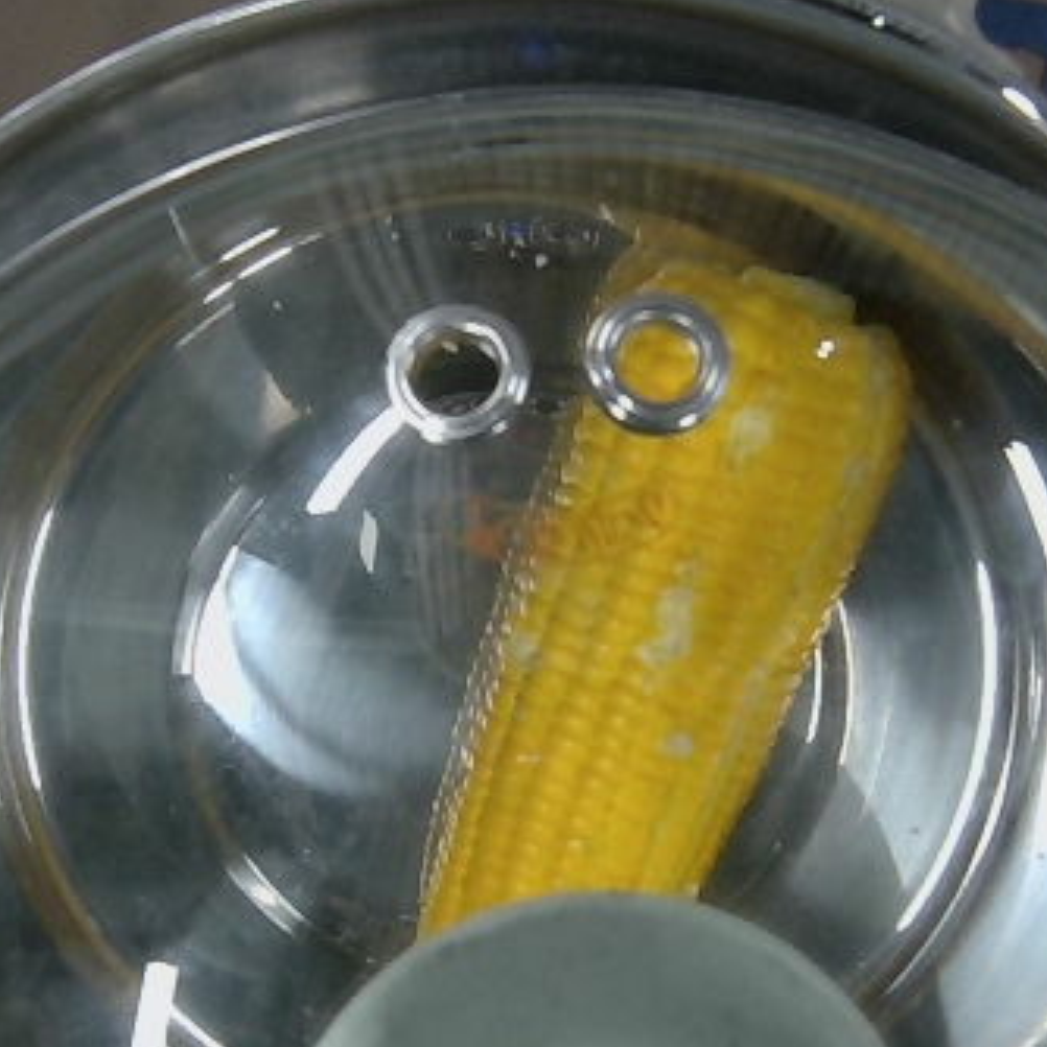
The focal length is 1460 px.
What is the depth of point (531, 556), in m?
0.238
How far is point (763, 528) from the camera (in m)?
0.221
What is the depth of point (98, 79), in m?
0.171
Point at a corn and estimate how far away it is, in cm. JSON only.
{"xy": [675, 568], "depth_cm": 22.2}
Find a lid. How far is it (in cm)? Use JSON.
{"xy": [76, 684], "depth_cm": 25.3}
